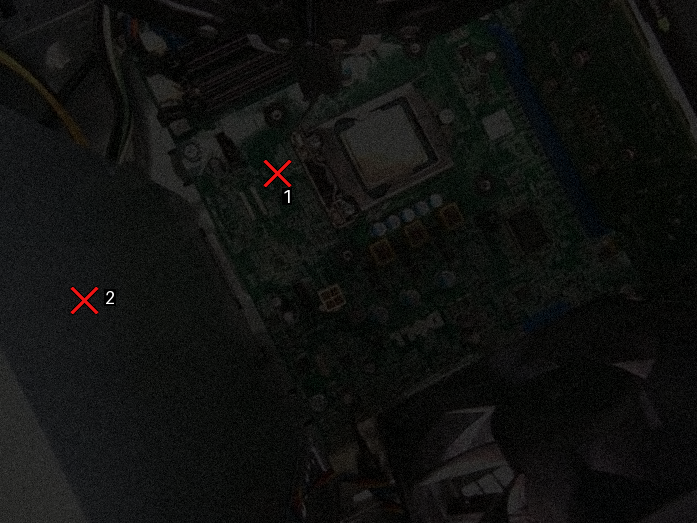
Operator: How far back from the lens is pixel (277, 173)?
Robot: 207 millimeters.
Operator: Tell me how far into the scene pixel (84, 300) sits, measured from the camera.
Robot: 88 millimeters.
